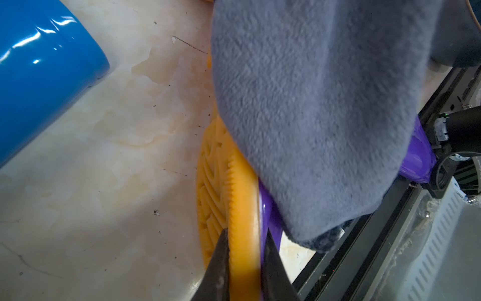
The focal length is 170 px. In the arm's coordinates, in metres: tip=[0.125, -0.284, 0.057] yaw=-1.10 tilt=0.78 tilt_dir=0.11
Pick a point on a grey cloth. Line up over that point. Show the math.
Grey cloth: pixel (319, 66)
Going straight down, the gripper lands at: (223, 224)
Error right in the picture ≈ 0.009 m
Error up in the picture ≈ 0.066 m
Picture right, in the arm's axes = (cos(yaw), sin(yaw)) = (cos(-1.10), sin(-1.10)) = (0.454, -0.891)
Picture up, in the arm's axes = (-sin(yaw), cos(yaw)) = (0.891, 0.454)
Move = error right × picture right + error up × picture up = 0.009 × (0.454, -0.891) + 0.066 × (0.891, 0.454) = (0.063, 0.022) m
Target = tip + move = (0.125, -0.284) + (0.063, 0.022) = (0.188, -0.262) m
Length of the move = √(0.063² + 0.022²) = 0.067 m
Lined up already (within 0.02 m)? 0.067 ≥ 0.02, so no
